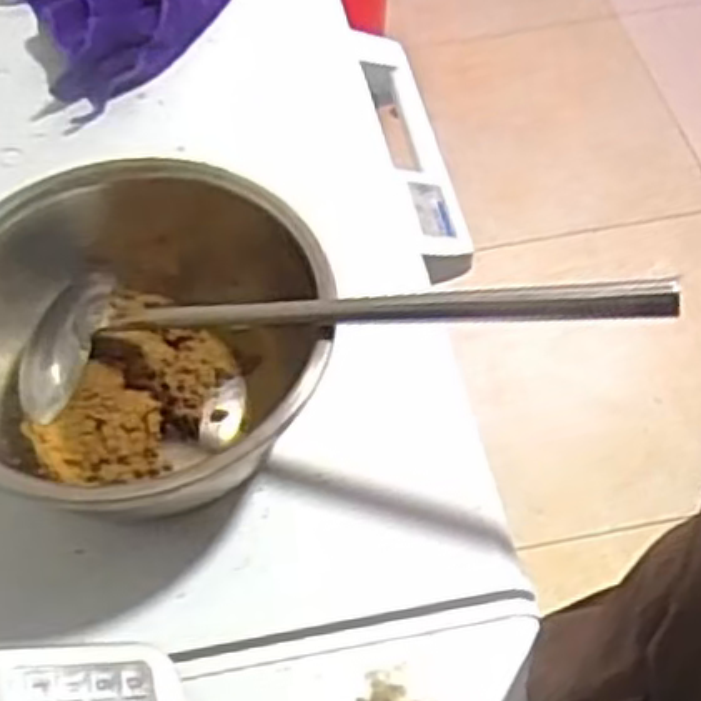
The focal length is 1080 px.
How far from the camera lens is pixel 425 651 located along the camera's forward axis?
73.3 cm

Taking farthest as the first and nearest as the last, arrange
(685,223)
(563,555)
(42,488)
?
1. (685,223)
2. (563,555)
3. (42,488)

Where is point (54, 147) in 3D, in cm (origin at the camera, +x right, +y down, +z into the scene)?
(-28.1, -19.3, 100.9)

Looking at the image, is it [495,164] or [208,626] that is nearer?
[208,626]

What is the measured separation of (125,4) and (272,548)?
60.0cm

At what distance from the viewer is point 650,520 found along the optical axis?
173.7 cm

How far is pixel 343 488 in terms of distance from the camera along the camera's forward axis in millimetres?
800

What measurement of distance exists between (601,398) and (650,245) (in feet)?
1.241

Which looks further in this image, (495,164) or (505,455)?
(495,164)

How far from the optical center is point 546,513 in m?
1.739

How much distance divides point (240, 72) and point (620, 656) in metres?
0.779

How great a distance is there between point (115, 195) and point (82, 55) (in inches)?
9.43

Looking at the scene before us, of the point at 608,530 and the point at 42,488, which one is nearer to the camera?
the point at 42,488

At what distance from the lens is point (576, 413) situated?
5.988 feet

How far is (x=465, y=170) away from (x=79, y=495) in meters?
1.604

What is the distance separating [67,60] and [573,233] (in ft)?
4.058

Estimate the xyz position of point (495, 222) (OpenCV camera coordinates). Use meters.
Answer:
(0.273, -0.246, 2.062)

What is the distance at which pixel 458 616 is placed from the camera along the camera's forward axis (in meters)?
0.746

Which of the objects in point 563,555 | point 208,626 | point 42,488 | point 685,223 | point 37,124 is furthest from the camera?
point 685,223

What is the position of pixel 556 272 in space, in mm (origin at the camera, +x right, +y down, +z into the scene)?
(389, -151, 2064)

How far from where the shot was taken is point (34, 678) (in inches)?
25.45

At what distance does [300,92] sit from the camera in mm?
1106

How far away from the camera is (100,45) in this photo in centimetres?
104.4
